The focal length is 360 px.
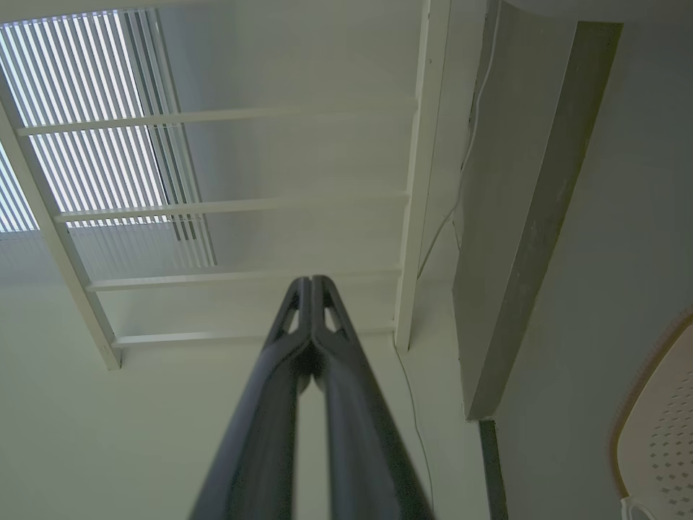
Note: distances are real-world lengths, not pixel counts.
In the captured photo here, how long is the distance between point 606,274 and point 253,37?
0.86 metres

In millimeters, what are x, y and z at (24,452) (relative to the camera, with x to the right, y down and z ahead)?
(-909, 551, 868)

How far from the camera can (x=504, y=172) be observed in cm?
77.7

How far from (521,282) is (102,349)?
1085 millimetres

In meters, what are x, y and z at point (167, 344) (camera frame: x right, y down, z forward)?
(-0.527, 0.249, 0.986)

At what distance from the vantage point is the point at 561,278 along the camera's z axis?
0.74 m

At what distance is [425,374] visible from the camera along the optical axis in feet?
3.44

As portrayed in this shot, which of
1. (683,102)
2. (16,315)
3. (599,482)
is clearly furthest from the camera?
(16,315)

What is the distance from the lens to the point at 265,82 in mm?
852

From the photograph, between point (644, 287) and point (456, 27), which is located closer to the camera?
point (644, 287)

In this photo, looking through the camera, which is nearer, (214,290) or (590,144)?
(590,144)

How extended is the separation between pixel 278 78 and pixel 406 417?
961 mm

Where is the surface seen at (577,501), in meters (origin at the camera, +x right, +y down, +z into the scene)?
(0.446, 0.467, 0.723)

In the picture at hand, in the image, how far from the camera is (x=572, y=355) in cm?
72.8

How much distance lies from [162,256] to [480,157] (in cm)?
92.3

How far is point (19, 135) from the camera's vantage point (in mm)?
623

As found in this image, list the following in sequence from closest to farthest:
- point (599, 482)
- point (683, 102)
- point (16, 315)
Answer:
point (683, 102) < point (599, 482) < point (16, 315)

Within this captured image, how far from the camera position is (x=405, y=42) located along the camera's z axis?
86.1 centimetres

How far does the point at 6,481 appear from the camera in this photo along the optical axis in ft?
2.76

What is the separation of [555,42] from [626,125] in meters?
0.17

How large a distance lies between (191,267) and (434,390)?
0.80 metres

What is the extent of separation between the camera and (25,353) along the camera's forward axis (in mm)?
943
